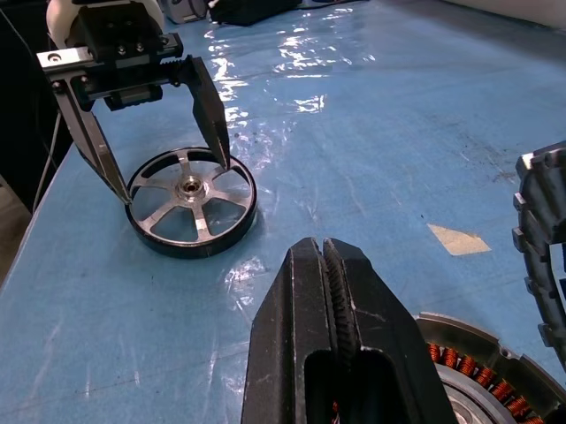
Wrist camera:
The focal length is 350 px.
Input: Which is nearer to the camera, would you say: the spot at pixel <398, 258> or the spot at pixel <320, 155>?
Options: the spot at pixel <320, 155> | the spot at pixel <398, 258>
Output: the spot at pixel <398, 258>
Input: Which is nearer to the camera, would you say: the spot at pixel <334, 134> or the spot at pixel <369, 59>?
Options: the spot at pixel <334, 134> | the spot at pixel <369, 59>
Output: the spot at pixel <334, 134>
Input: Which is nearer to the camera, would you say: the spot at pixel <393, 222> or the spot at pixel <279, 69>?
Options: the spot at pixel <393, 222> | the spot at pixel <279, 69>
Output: the spot at pixel <393, 222>
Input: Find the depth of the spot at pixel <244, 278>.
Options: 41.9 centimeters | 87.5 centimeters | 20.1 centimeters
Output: 20.1 centimeters
